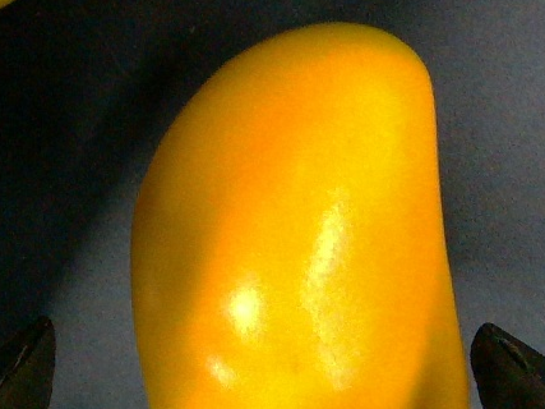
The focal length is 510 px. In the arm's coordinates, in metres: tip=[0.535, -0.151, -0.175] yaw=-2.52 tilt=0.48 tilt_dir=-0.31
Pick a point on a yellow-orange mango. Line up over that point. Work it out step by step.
Yellow-orange mango: at (303, 284)
Spot straight below the gripper: (261, 338)
Error right in the picture ≈ 0.011 m
Error up in the picture ≈ 0.018 m
Picture right, in the arm's axes = (cos(yaw), sin(yaw)) = (cos(-2.52), sin(-2.52)) = (-0.813, -0.582)
Picture up, in the arm's axes = (-sin(yaw), cos(yaw)) = (0.582, -0.813)
Move = error right × picture right + error up × picture up = 0.011 × (-0.813, -0.582) + 0.018 × (0.582, -0.813) = (0.002, -0.021) m
Target = tip + move = (0.535, -0.151) + (0.002, -0.021) = (0.537, -0.172) m
Length of the move = √(0.002² + (-0.021)²) = 0.021 m
Lined up before the move (within 0.02 m)? 0.021 ≥ 0.02, so no
